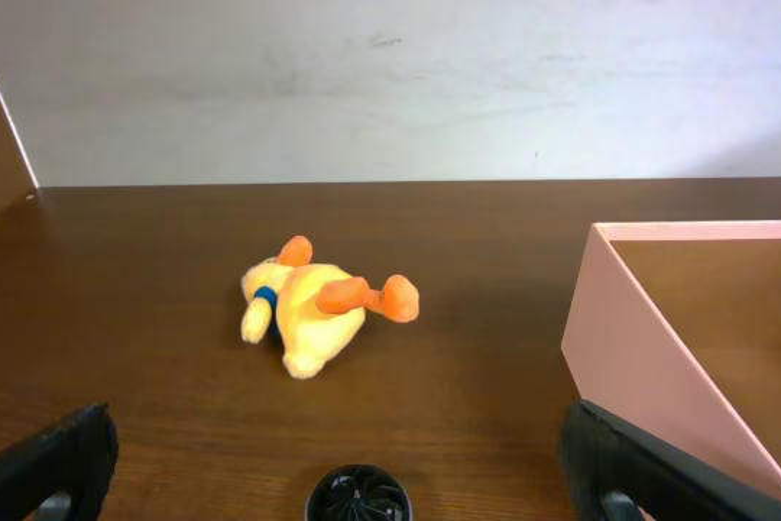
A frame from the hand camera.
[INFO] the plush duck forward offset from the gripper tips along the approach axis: 20.4 centimetres.
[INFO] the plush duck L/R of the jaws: Left.
